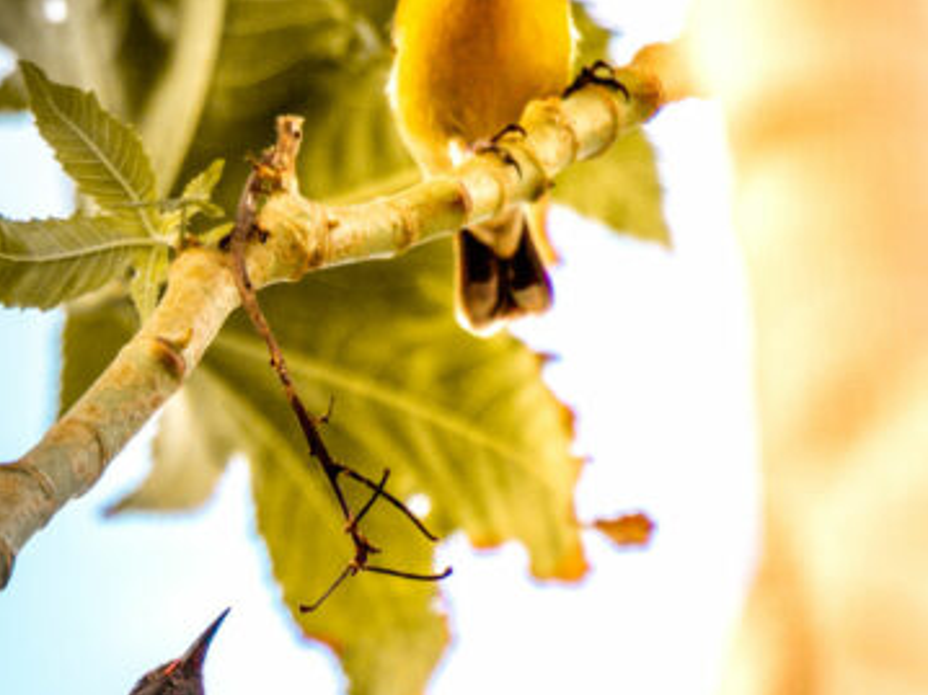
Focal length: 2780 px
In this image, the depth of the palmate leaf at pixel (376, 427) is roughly 578 mm.
